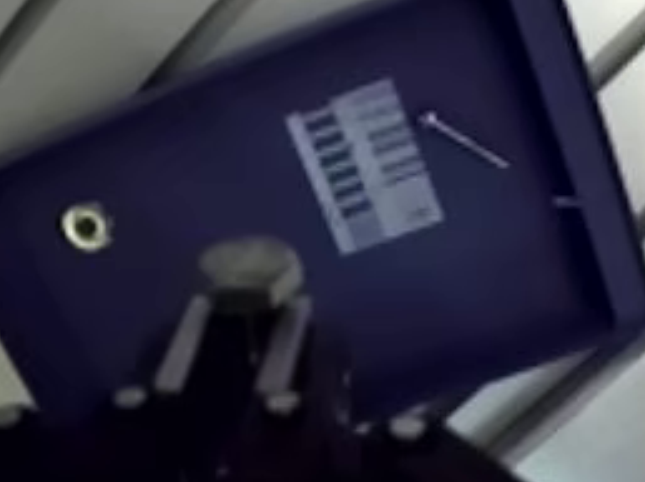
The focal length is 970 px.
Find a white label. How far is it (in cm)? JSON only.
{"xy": [352, 134], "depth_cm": 30.5}
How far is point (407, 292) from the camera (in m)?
0.33
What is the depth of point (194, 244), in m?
0.32
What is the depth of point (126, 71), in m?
0.30
